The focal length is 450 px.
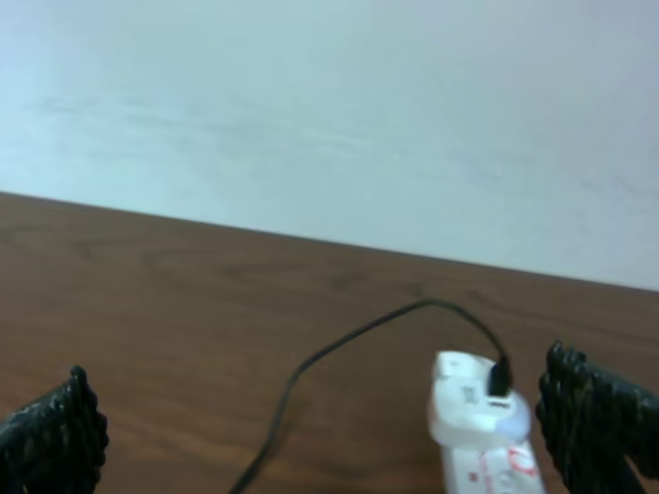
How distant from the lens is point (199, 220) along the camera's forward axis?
2.101 ft

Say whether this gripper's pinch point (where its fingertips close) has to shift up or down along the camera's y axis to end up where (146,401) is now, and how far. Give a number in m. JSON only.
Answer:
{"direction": "down", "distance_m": 0.098}

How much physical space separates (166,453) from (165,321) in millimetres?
152

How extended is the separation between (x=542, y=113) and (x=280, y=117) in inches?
11.90

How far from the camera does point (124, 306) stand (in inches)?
18.54

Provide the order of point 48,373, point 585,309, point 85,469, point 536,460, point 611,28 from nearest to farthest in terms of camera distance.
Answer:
1. point 85,469
2. point 536,460
3. point 48,373
4. point 611,28
5. point 585,309

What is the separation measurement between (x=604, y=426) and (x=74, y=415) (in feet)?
0.320

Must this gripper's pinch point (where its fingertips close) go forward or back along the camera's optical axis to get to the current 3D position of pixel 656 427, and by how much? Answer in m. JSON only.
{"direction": "back", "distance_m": 0.028}

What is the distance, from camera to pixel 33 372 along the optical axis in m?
0.385

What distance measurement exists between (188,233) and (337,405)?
1.088 ft

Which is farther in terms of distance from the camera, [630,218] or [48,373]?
[630,218]

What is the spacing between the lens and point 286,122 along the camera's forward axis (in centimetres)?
55.1

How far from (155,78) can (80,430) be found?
541 mm

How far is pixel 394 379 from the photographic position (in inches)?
16.75

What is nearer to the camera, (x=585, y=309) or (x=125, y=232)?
(x=585, y=309)

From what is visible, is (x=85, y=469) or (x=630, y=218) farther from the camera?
(x=630, y=218)

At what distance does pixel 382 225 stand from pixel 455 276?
0.115m

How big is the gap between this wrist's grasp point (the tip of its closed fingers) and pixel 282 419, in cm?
30.3

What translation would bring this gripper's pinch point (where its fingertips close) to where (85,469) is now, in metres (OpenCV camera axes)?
(-0.046, 0.013, -0.004)

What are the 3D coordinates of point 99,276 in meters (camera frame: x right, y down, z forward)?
(-0.271, 0.035, 0.510)

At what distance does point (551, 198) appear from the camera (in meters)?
0.561

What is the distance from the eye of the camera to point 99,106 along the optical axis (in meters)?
0.568

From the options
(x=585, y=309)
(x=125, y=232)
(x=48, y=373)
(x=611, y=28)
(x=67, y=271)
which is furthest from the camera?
(x=125, y=232)

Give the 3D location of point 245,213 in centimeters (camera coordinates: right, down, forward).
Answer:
(-12.0, -4.8, 62.6)

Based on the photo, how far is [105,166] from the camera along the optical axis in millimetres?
613

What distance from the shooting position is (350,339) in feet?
1.524

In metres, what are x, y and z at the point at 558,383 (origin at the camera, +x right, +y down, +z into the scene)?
(0.044, 0.026, 0.088)
